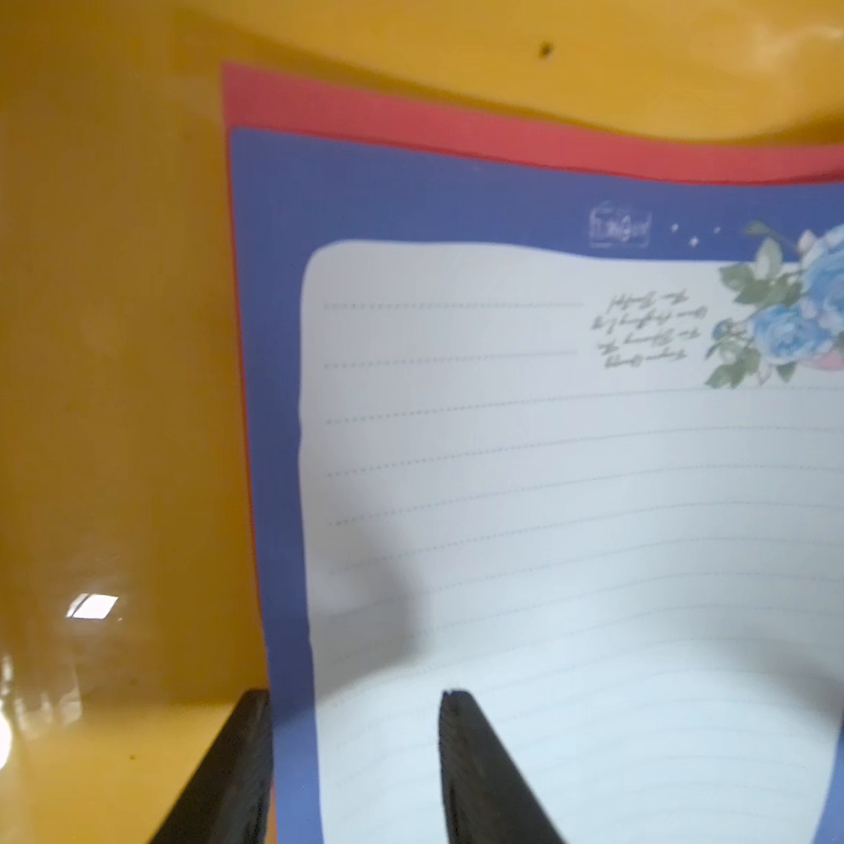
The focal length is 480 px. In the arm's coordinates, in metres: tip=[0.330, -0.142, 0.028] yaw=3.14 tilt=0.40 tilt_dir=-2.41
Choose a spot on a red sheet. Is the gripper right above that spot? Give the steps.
Red sheet: at (403, 125)
Spot straight below the gripper: (333, 659)
Gap right in the picture ≈ 0.009 m
Gap up in the picture ≈ 0.099 m
Picture right, in the arm's axes = (cos(yaw), sin(yaw)) = (cos(3.14), sin(3.14)) = (-1.000, 0.002)
Picture up, in the arm's axes = (-sin(yaw), cos(yaw)) = (-0.002, -1.000)
Move = gap right × picture right + gap up × picture up = 0.009 × (-1.000, 0.002) + 0.099 × (-0.002, -1.000) = (-0.009, -0.099) m
New position = tip + move = (0.330, -0.142) + (-0.009, -0.099) = (0.321, -0.241) m
Length of the move = √((-0.009)² + (-0.099)²) = 0.099 m
Lined up (within 0.02 m)? 0.099 ≥ 0.02, so no
